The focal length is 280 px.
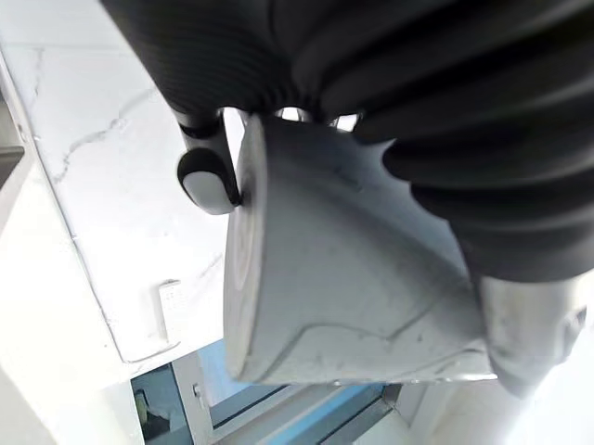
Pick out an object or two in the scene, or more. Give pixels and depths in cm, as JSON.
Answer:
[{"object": "cup", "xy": [344, 288], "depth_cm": 8.1}]

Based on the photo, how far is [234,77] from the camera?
0.069 metres

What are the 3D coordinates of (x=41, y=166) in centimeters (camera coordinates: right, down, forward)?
(-51.0, -12.3, 54.5)

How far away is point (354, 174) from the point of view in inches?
3.32

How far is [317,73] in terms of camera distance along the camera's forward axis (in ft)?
0.200

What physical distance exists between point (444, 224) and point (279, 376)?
0.069 m

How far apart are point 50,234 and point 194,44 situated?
74.1 centimetres

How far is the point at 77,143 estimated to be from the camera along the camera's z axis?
22.19 inches

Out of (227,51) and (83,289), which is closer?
(227,51)

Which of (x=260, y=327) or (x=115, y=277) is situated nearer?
(x=260, y=327)

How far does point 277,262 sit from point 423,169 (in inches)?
1.68

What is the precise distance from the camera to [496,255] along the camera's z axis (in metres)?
0.065

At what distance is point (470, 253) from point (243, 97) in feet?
0.240

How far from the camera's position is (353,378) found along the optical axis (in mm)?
97

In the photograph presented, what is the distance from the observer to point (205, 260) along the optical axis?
2.763 ft

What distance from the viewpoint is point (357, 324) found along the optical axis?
8.5cm

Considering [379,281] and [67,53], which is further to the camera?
[67,53]

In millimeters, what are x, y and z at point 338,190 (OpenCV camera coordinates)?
(10, -11, 81)
